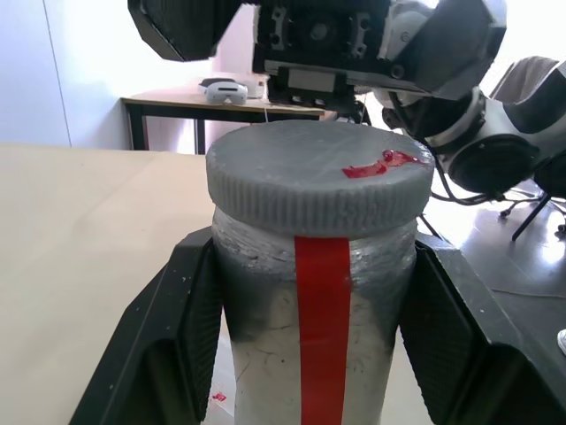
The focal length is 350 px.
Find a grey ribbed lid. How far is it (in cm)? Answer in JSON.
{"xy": [278, 179], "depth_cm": 6.2}
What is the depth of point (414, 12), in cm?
12.8
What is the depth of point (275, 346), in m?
0.075
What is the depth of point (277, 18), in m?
0.132
